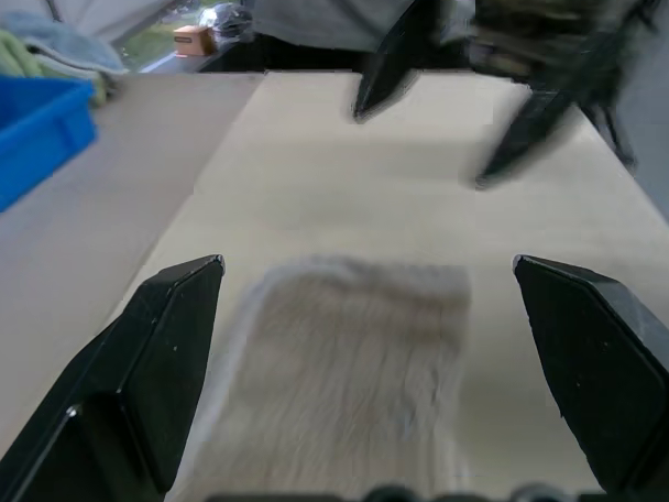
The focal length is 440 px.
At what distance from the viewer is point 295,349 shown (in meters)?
0.237

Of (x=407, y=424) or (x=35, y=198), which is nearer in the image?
(x=407, y=424)

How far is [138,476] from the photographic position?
2.63 inches

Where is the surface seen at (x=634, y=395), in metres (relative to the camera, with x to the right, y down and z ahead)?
(0.045, 0.022, 0.065)

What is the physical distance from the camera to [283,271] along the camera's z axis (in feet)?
0.948

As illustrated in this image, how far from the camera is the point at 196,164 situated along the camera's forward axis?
41.6 cm

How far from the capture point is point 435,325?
24.9cm

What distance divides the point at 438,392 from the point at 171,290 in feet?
0.573

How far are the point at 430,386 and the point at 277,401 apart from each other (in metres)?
0.077

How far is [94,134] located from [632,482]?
20.23 inches

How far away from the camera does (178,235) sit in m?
0.331

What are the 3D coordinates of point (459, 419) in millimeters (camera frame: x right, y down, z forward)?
(59, 80, 205)

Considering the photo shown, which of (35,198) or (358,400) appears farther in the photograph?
(35,198)

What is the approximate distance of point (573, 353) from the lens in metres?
0.080

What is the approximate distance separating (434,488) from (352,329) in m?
0.092

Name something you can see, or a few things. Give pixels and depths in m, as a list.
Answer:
- towel (352,369): 0.228 m

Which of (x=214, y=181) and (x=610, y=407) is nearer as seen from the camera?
(x=610, y=407)

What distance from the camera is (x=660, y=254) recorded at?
29.3cm
